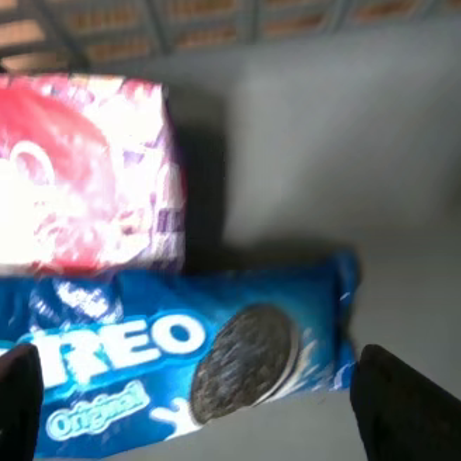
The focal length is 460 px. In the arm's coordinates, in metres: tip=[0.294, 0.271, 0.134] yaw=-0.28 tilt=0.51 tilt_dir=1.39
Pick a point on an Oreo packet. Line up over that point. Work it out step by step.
Oreo packet: pixel (170, 349)
Where the gripper would land: (200, 318)
Gap right in the image ~ -0.010 m
Gap up in the image ~ -0.010 m
Image right, in the arm's axes = (cos(yaw), sin(yaw)) = (cos(-0.28), sin(-0.28)) = (0.961, -0.276)
Image up, in the arm's axes = (-sin(yaw), cos(yaw)) = (0.276, 0.961)
Move = gap right * image right + gap up * image up = -0.010 * (0.961, -0.276) + (-0.010) * (0.276, 0.961) = (-0.012, -0.007) m
Goal = tip + move = (0.294, 0.271) + (-0.012, -0.007) = (0.282, 0.264) m
Distance to move = sqrt((-0.012)**2 + (-0.007)**2) = 0.014 m
Already lined up (within 0.02 m)? 0.014 < 0.02, so yes
